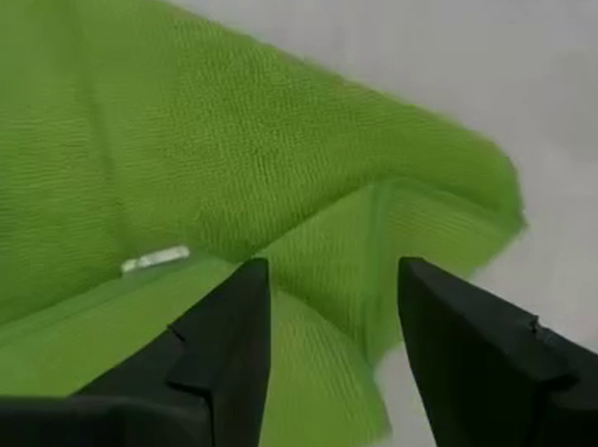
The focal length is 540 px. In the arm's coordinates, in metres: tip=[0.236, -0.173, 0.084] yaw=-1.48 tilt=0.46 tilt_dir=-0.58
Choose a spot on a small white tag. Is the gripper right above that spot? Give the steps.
Small white tag: at (172, 254)
Where the gripper would land: (246, 253)
Offset right in the picture: about -0.024 m
Offset up in the picture: about 0.000 m
Picture right, in the arm's axes = (cos(yaw), sin(yaw)) = (cos(-1.48), sin(-1.48)) = (0.091, -0.996)
Picture up, in the arm's axes = (-sin(yaw), cos(yaw)) = (0.996, 0.091)
Move = offset right * picture right + offset up * picture up = -0.024 * (0.091, -0.996) + 0.000 * (0.996, 0.091) = (-0.002, 0.024) m
New position = tip + move = (0.236, -0.173) + (-0.002, 0.024) = (0.234, -0.149) m
Distance to move = sqrt((-0.002)^2 + 0.024^2) = 0.024 m
Lined up (within 0.02 m)? 0.024 >= 0.02, so no
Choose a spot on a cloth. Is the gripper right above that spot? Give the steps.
Cloth: at (22, 129)
Where the gripper would land: (246, 253)
Offset right in the picture: about -0.070 m
Offset up in the picture: about 0.040 m
Picture right, in the arm's axes = (cos(yaw), sin(yaw)) = (cos(-1.48), sin(-1.48)) = (0.091, -0.996)
Picture up, in the arm's axes = (-sin(yaw), cos(yaw)) = (0.996, 0.091)
Move = offset right * picture right + offset up * picture up = -0.070 * (0.091, -0.996) + 0.040 * (0.996, 0.091) = (0.033, 0.073) m
New position = tip + move = (0.236, -0.173) + (0.033, 0.073) = (0.269, -0.100) m
Distance to move = sqrt(0.033^2 + 0.073^2) = 0.080 m
Lined up (within 0.02 m)? 0.080 >= 0.02, so no
